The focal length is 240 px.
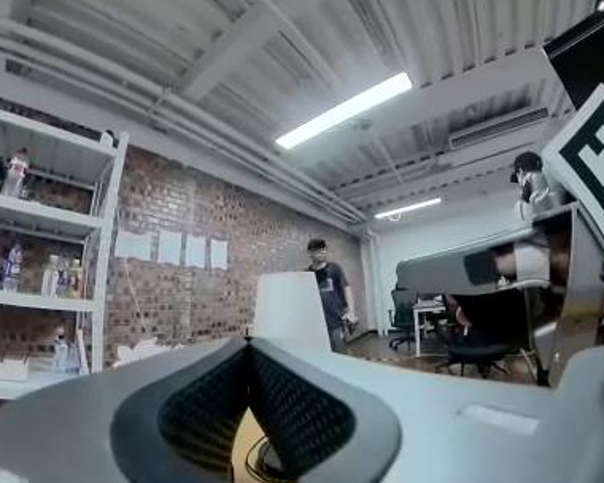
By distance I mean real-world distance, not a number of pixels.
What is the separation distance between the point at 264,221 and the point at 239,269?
2.603ft

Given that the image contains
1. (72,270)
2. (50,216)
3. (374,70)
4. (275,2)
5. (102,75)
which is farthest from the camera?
(374,70)

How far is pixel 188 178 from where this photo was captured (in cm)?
211.5

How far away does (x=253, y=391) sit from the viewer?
0.337 feet

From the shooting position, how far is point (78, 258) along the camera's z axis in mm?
1192

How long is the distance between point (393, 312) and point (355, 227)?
1964 millimetres

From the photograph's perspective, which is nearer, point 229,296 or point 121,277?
point 121,277

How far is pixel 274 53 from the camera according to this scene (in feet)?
5.470

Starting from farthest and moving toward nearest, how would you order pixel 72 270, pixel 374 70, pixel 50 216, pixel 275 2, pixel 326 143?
pixel 326 143 → pixel 374 70 → pixel 275 2 → pixel 72 270 → pixel 50 216

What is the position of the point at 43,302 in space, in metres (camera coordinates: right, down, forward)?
(-1.065, 0.297, 0.643)

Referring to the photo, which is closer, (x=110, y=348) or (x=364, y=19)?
(x=110, y=348)

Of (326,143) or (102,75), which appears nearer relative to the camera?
(102,75)

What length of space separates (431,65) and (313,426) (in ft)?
9.365

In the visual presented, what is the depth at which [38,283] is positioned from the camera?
947 mm

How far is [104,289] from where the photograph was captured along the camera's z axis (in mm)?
883

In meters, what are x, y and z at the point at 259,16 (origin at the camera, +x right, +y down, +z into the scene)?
(-0.189, -1.431, 1.151)

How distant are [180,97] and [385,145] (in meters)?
2.763

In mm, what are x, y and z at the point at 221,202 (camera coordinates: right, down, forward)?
(-857, -420, 2459)

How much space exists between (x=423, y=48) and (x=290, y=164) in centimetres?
196.8

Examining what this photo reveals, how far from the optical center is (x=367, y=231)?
17.773ft

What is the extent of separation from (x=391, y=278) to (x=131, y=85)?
5.579 m

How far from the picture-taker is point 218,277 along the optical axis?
226.3 centimetres

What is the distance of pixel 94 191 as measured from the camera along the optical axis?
4.265 ft
